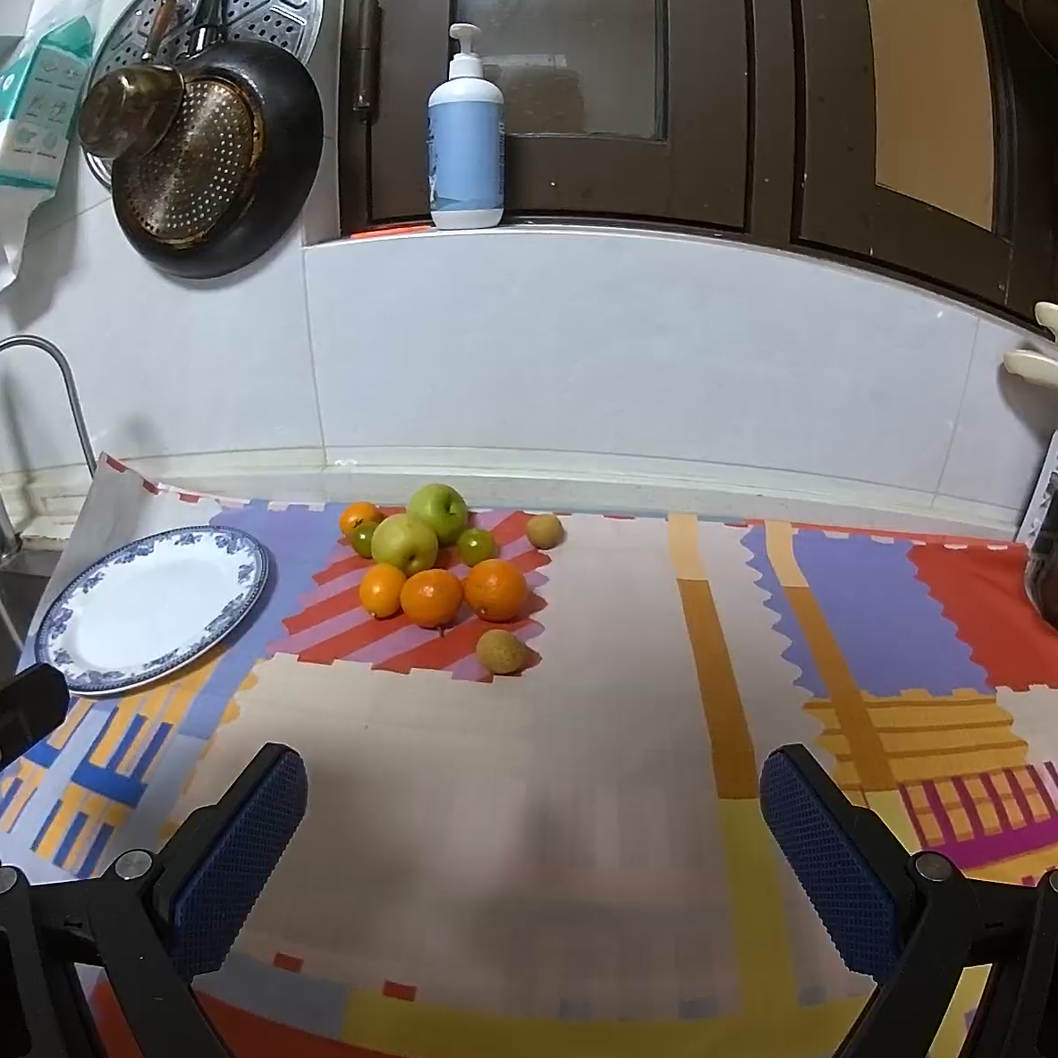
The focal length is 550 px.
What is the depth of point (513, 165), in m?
0.375
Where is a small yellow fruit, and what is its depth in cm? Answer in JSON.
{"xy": [543, 530], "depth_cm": 43.6}
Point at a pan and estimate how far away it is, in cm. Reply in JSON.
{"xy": [224, 183], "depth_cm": 29.4}
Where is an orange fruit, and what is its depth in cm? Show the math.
Location: (498, 591)
Endpoints: (464, 590), (529, 590)
Span in pixels = 529 - 464 = 65 px
Actual span: about 4.1 cm
Distance = focal length * actual span / span in pixels = 550 * 4.1 / 65 = 34.7 cm
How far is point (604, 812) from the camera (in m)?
0.250
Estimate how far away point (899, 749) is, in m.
0.269
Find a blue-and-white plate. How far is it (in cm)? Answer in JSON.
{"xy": [156, 603], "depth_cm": 37.4}
